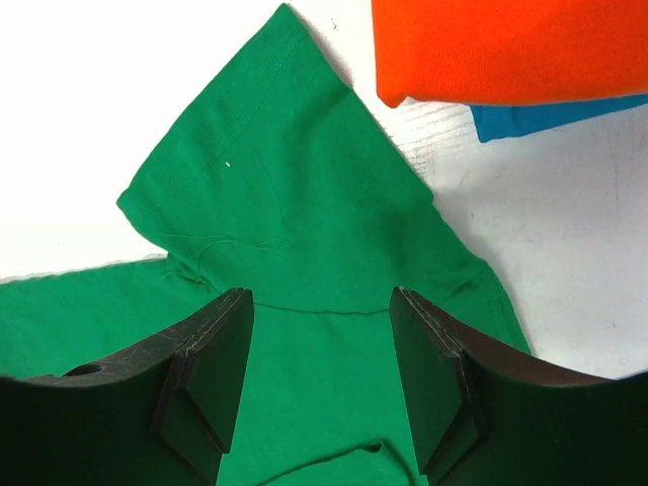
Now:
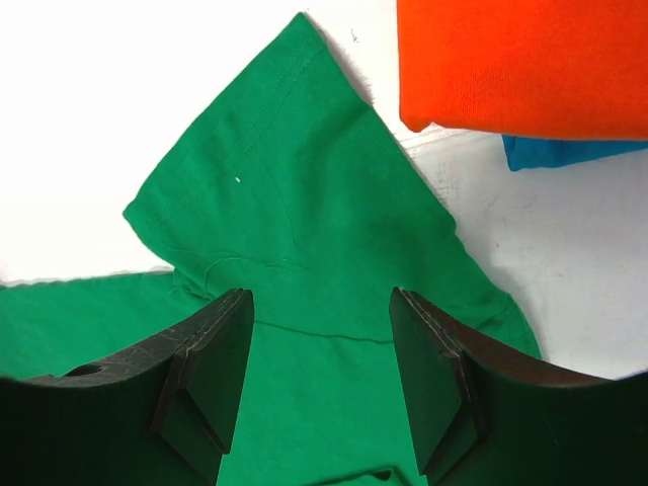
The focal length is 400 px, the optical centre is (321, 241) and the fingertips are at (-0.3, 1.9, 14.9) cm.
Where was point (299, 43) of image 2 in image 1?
[283, 31]
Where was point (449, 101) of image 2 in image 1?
[422, 76]
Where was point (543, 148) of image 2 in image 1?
[508, 118]
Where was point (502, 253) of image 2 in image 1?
[477, 222]
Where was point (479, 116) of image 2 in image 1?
[448, 87]
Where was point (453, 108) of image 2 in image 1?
[426, 82]
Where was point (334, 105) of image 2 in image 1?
[317, 89]
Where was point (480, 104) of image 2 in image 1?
[449, 76]
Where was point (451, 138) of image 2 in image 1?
[425, 115]
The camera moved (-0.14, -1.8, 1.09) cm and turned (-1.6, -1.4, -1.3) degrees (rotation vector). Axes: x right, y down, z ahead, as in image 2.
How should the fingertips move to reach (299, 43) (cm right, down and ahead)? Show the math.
Same point in image 1: (283, 31)
Lens distortion: small
Corrected for the turn = (283, 31) rotated by (1.6, 1.4, 1.3) degrees = (297, 16)
Parallax in y = 16 - 43 = -27 px
Pixels from centre = 16 - 241 = -225 px
Depth = (focal length · move down - pixels from centre · move ahead) / parallax = (400 · (-1.8) - (-225) · 1.09) / (-27) = (-720 - (-245.25)) / (-27) = -474.75 / (-27) = 17.6 cm
Right of the camera = (x - centre x) · depth / focal length = (299 - 321) · 17.6 / 400 = -1.0 cm
Down from the camera = (y - centre y) · depth / focal length = (43 - 241) · 17.6 / 400 = -8.7 cm
From the fingertips = (right, down, depth) - fingertips = (-1.0, -8.7, 17.6) - (-0.3, 1.9, 14.9) = (-0.7, -10.6, 2.7) cm
Would closing now pinch that exact spot? no
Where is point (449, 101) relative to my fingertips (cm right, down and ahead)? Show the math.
Same point in image 1: (422, 76)
Lens distortion: small
Corrected for the turn = (422, 76) rotated by (1.6, 1.4, 1.3) degrees = (438, 64)
Parallax in y = 64 - 101 = -37 px
Pixels from centre = 64 - 241 = -177 px
Depth = (focal length · move down - pixels from centre · move ahead) / parallax = (400 · (-1.8) - (-177) · 1.09) / (-37) = (-720 - (-192.93)) / (-37) = -527.07 / (-37) = 14.2 cm
Right of the camera = (x - centre x) · depth / focal length = (449 - 321) · 14.2 / 400 = 4.5 cm
Down from the camera = (y - centre y) · depth / focal length = (101 - 241) · 14.2 / 400 = -5.0 cm
From the fingertips = (right, down, depth) - fingertips = (4.5, -5.0, 14.2) - (-0.3, 1.9, 14.9) = (4.8, -6.9, -0.7) cm
Would closing now pinch that exact spot? no
